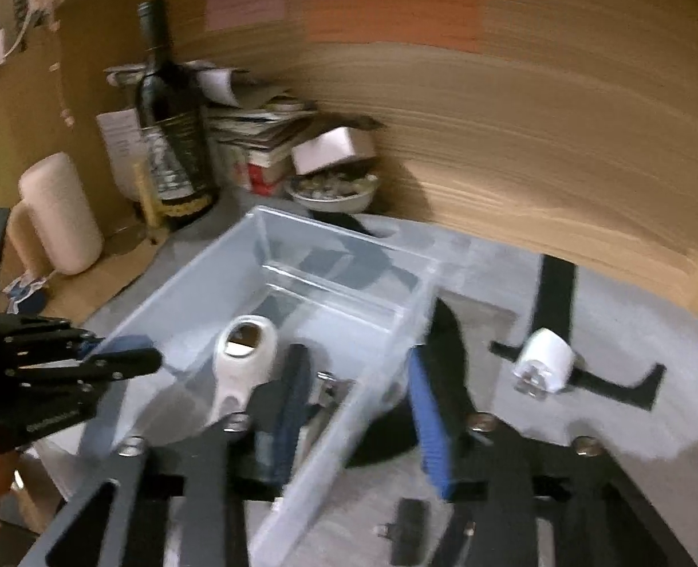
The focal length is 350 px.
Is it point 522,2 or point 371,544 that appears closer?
point 371,544

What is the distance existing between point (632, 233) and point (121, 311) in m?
0.566

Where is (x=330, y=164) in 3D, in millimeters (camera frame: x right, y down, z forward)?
(-20, -130, 370)

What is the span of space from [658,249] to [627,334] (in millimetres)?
144

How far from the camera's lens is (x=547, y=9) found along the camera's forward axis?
220 millimetres

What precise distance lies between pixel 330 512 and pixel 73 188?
17.03 inches

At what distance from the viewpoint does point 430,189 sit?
0.414 meters

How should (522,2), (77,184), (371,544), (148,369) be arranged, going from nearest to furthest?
(371,544), (148,369), (522,2), (77,184)

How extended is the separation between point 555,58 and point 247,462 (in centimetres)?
38.6

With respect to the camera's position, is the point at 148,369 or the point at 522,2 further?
the point at 522,2

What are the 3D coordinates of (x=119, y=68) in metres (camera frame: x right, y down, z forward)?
(-0.304, -0.277, 0.326)

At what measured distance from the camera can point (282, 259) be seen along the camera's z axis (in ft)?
1.036

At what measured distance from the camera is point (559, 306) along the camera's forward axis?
28.9 cm

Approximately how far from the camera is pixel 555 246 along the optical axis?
37.3cm

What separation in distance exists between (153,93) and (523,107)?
1.239 ft

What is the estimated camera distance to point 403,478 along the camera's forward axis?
19.6 centimetres

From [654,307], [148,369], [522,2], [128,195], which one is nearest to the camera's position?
[148,369]

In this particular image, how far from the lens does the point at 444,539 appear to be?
0.533 ft

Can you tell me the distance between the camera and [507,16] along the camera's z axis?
0.807 feet

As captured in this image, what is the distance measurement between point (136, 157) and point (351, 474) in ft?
1.475

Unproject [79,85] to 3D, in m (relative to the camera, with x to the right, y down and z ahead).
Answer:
(-0.364, -0.259, 0.313)

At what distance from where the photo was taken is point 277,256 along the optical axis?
317 mm

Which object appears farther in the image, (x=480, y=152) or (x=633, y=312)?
(x=480, y=152)
